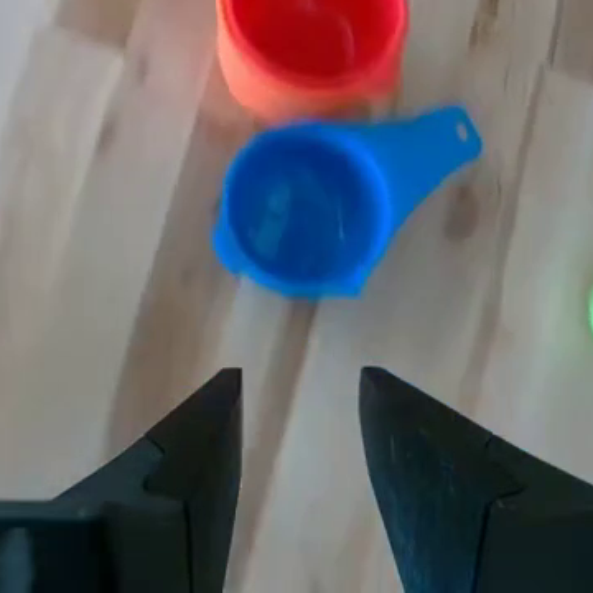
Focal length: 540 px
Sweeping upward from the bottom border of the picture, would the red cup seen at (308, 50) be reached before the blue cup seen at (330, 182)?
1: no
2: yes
1
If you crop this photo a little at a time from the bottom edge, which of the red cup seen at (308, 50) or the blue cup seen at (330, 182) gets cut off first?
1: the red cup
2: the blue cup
2
